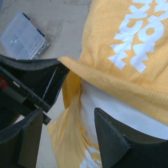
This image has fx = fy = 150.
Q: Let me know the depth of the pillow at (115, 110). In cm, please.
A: 18.1
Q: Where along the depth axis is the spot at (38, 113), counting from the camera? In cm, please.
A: 12.6
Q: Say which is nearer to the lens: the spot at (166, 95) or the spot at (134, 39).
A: spot at (166, 95)
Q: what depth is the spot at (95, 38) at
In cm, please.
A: 20.4
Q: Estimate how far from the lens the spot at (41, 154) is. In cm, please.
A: 42.4
